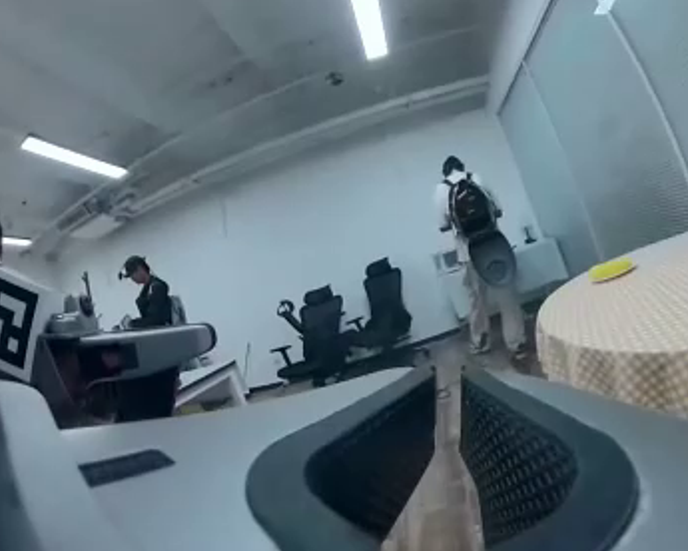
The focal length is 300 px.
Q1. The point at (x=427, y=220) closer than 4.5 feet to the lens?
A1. No

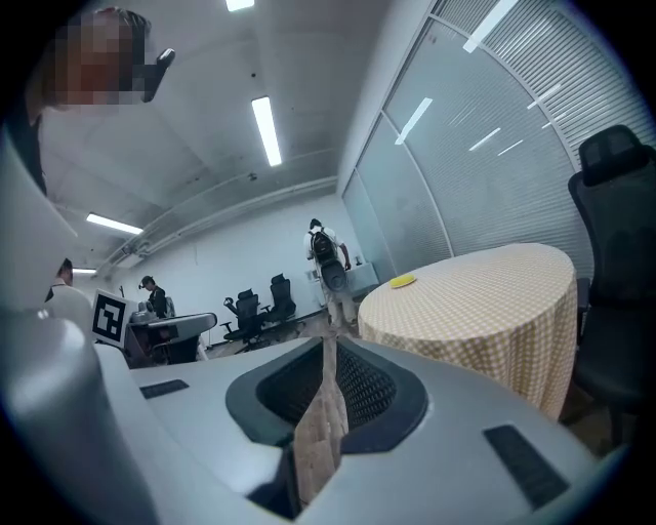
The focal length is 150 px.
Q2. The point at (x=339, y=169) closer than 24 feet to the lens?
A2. Yes

